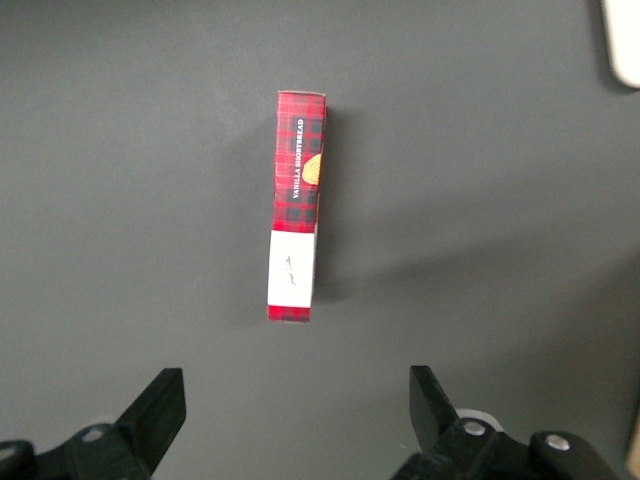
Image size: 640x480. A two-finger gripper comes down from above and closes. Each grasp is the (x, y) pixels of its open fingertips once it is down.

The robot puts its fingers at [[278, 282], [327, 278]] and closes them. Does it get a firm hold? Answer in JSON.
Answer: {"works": false, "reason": "finger_hits_object"}

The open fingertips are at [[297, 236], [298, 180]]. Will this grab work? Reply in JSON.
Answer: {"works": false, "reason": "too_narrow"}

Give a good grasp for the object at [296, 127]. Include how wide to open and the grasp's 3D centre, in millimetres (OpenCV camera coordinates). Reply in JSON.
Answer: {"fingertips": [[266, 208], [329, 213]], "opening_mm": 62, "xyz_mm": [-25, -34, 381]}

